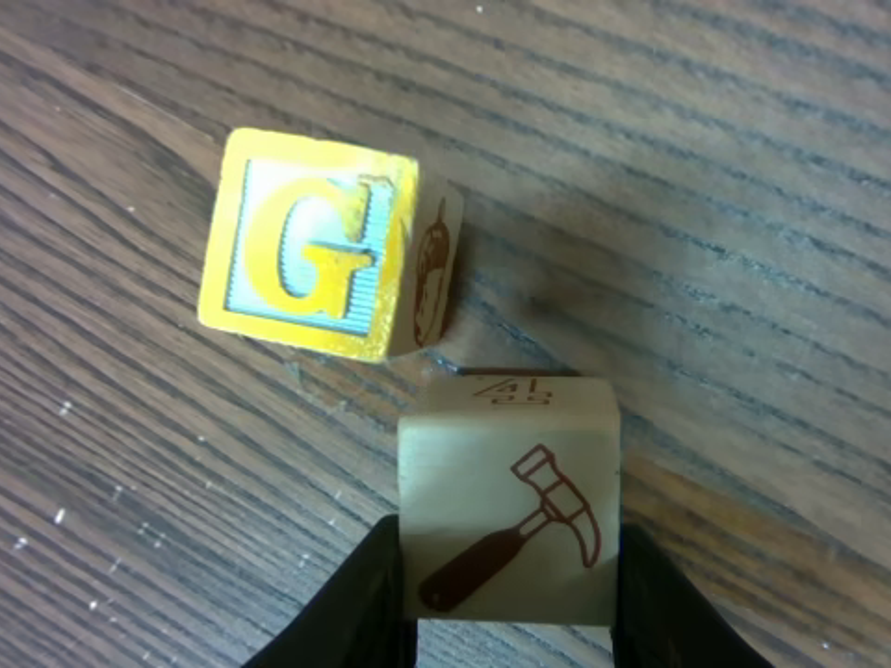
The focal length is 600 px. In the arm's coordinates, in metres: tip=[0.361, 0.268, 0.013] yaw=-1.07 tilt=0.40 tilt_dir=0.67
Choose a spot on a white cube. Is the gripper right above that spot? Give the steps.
White cube: pixel (507, 436)
Going straight down, the gripper lands at: (527, 552)
Gap right in the image ≈ -0.001 m
Gap up in the image ≈ 0.021 m
Image right, in the arm's axes = (cos(yaw), sin(yaw)) = (cos(-1.07), sin(-1.07)) = (0.480, -0.877)
Image up, in the arm's axes = (-sin(yaw), cos(yaw)) = (0.877, 0.480)
Move = gap right × image right + gap up × image up = -0.001 × (0.480, -0.877) + 0.021 × (0.877, 0.480) = (0.018, 0.011) m
Goal = tip + move = (0.361, 0.268) + (0.018, 0.011) = (0.379, 0.279) m
Distance to move = √(0.018² + 0.011²) = 0.021 m
Lined up (within 0.02 m)? 0.021 ≥ 0.02, so no
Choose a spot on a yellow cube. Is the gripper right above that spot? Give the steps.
Yellow cube: pixel (335, 232)
Going straight down, the gripper lands at: (527, 552)
Gap right in the image ≈ -0.027 m
Gap up in the image ≈ 0.049 m
Image right, in the arm's axes = (cos(yaw), sin(yaw)) = (cos(-1.07), sin(-1.07)) = (0.480, -0.877)
Image up, in the arm's axes = (-sin(yaw), cos(yaw)) = (0.877, 0.480)
Move = gap right × image right + gap up × image up = -0.027 × (0.480, -0.877) + 0.049 × (0.877, 0.480) = (0.030, 0.047) m
Goal = tip + move = (0.361, 0.268) + (0.030, 0.047) = (0.391, 0.315) m
Distance to move = √(0.030² + 0.047²) = 0.056 m
Lined up (within 0.02 m)? 0.056 ≥ 0.02, so no
